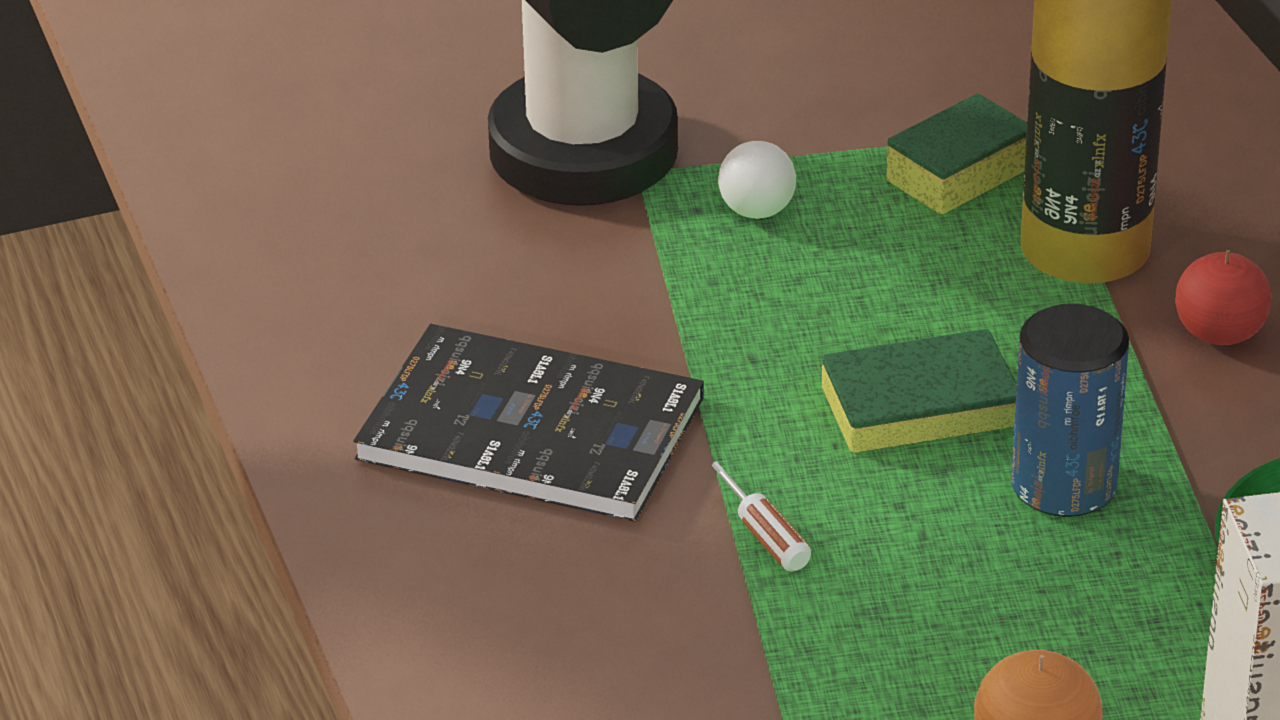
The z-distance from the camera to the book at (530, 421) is 7.8 ft.
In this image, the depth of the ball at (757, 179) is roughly 8.3 ft.
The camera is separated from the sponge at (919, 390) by 7.8 ft.
